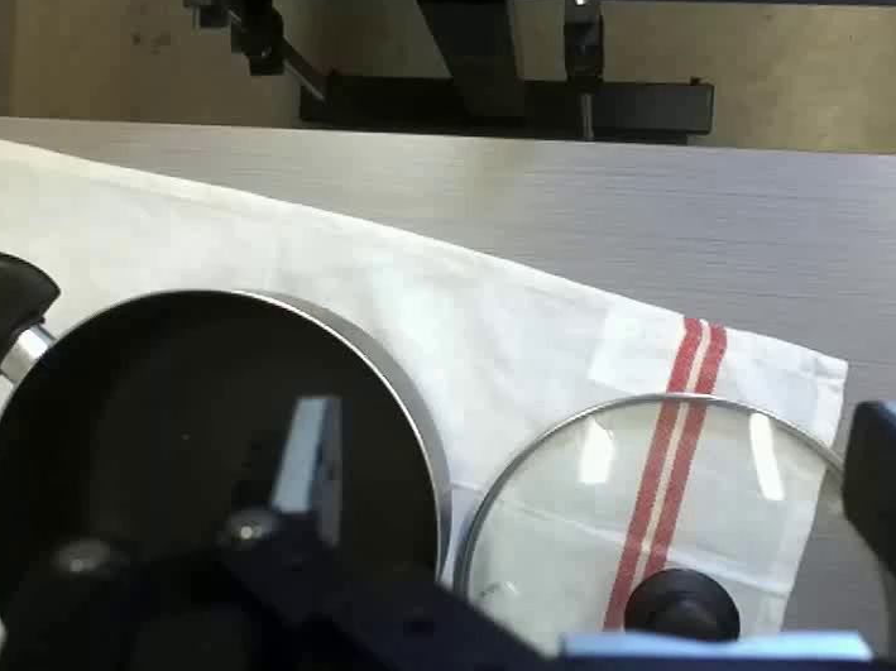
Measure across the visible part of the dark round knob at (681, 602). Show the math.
Real size ≈ 5.5 cm
Opposite edges: (631, 595), (736, 611)
Apparent size = √((736 - 631)² + (611 - 595)²) = 106 px
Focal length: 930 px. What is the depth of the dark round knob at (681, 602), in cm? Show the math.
Distance = focal length × real size / apparent size = 930 × 5.5 / 106 = 48.3 cm
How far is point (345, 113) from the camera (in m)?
1.26
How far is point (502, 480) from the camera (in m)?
0.55
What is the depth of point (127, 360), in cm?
52.3
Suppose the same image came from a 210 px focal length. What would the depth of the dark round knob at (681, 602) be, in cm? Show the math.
Distance = focal length × real size / apparent size = 210 × 5.5 / 106 = 10.9 cm
